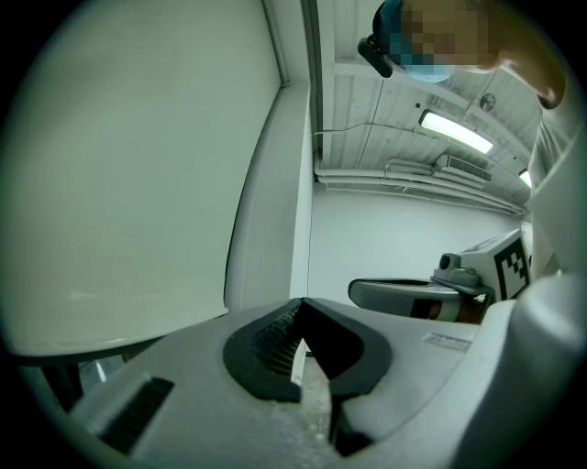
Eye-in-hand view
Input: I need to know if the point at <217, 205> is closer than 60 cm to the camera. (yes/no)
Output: yes
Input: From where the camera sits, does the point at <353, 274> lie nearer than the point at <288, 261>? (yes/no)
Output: no
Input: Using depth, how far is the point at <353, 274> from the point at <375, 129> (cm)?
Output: 182.8
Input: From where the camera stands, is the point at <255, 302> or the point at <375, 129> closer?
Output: point at <255, 302>
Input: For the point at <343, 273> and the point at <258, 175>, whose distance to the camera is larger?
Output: point at <343, 273>
